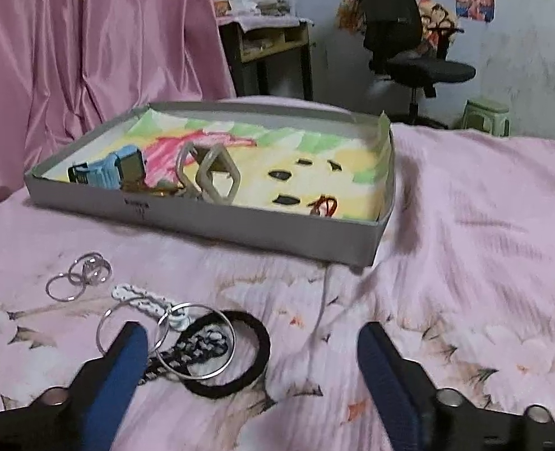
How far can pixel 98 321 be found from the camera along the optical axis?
0.579 ft

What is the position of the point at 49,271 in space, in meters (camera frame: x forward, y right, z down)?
(0.207, -0.163, 0.032)

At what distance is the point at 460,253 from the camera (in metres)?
0.231

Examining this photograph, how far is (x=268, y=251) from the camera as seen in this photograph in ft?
0.792

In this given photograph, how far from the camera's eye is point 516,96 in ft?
5.390

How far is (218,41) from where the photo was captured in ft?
3.047

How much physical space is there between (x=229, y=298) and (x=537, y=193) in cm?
35.8

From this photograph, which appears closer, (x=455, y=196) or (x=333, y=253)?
(x=333, y=253)

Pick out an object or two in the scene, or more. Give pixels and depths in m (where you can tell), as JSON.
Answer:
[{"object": "thin white cord", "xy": [146, 300]}, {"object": "black hair tie", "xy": [230, 355]}, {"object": "grey tray", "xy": [247, 226], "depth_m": 0.234}, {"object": "blue watch", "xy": [112, 170], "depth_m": 0.278}]

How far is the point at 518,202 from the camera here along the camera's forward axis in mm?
295

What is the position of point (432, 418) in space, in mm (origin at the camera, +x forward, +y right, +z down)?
(65, 37, 44)

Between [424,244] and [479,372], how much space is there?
10.0cm

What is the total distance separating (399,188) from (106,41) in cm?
92.6

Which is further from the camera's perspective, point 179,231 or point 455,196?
point 455,196

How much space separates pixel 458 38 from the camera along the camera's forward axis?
1.614m

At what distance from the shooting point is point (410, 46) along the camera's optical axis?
165.2 cm

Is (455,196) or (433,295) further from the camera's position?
(455,196)

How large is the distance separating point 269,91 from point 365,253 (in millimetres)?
2147
